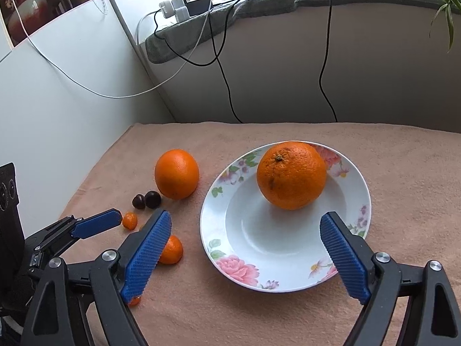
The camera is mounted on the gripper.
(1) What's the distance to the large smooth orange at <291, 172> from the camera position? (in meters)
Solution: 0.194 meters
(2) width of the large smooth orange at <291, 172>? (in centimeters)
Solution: 6.9 centimeters
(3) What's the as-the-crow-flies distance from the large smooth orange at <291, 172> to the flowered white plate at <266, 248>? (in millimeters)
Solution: 84 millimeters
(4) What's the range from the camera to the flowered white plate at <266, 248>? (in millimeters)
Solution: 204 millimeters
